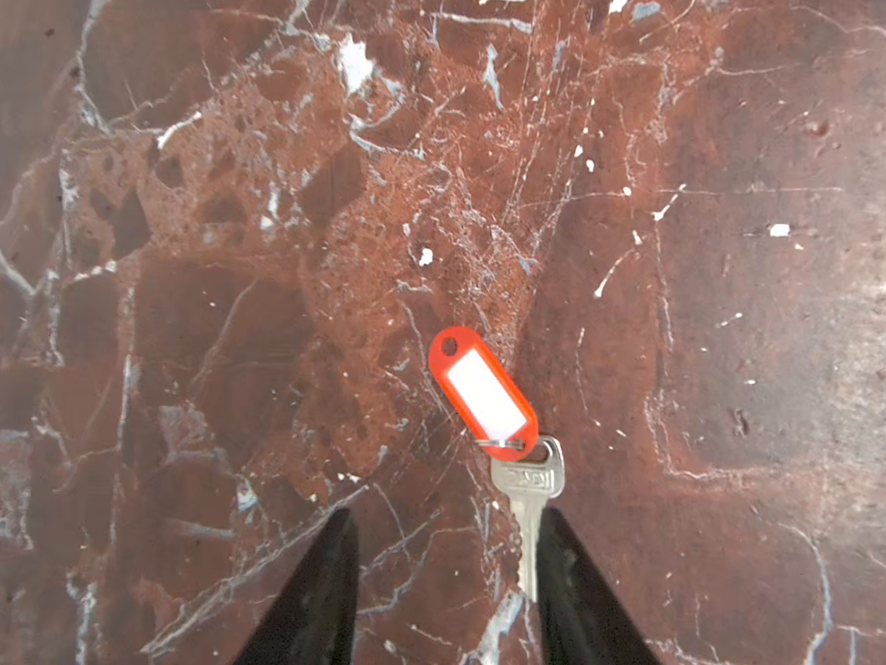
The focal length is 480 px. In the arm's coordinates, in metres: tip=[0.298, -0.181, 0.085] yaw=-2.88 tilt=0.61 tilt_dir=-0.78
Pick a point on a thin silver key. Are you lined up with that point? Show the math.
Thin silver key: at (531, 481)
Going straight down, the gripper lands at: (514, 434)
Gap right in the image ≈ 0.005 m
Gap up in the image ≈ -0.015 m
Image right, in the arm's axes = (cos(yaw), sin(yaw)) = (cos(-2.88), sin(-2.88)) = (-0.966, -0.259)
Image up, in the arm's axes = (-sin(yaw), cos(yaw)) = (0.259, -0.966)
Move = gap right × image right + gap up × image up = 0.005 × (-0.966, -0.259) + (-0.015) × (0.259, -0.966) = (-0.009, 0.013) m
Goal = tip + move = (0.298, -0.181) + (-0.009, 0.013) = (0.289, -0.168) m
Distance to move = √((-0.009)² + 0.013²) = 0.016 m
Lined up (within 0.02 m)? 0.016 < 0.02, so yes
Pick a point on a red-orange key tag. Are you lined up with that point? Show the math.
Red-orange key tag: at (475, 381)
Going straight down, the gripper lands at: (514, 434)
Gap right in the image ≈ -0.013 m
Gap up in the image ≈ 0.016 m
Image right, in the arm's axes = (cos(yaw), sin(yaw)) = (cos(-2.88), sin(-2.88)) = (-0.966, -0.259)
Image up, in the arm's axes = (-sin(yaw), cos(yaw)) = (0.259, -0.966)
Move = gap right × image right + gap up × image up = -0.013 × (-0.966, -0.259) + 0.016 × (0.259, -0.966) = (0.017, -0.012) m
Goal = tip + move = (0.298, -0.181) + (0.017, -0.012) = (0.315, -0.193) m
Distance to move = √(0.017² + (-0.012)²) = 0.021 m
Lined up (within 0.02 m)? 0.021 ≥ 0.02, so no
